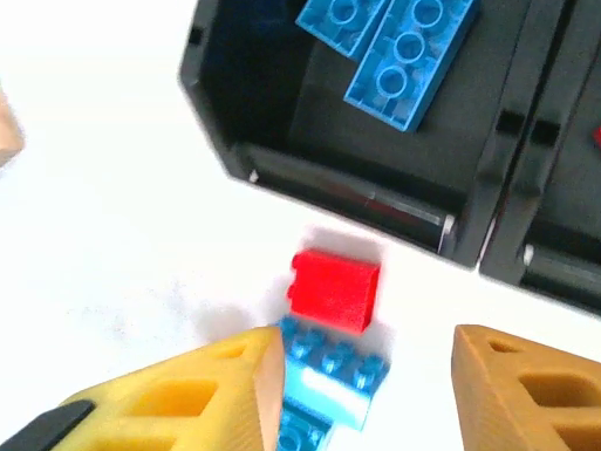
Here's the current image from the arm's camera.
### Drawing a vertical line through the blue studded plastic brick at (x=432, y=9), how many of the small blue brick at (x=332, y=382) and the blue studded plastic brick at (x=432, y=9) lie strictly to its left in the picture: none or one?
One

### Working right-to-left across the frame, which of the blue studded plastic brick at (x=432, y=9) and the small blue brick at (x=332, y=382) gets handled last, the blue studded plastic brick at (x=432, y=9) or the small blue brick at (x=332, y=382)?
The small blue brick

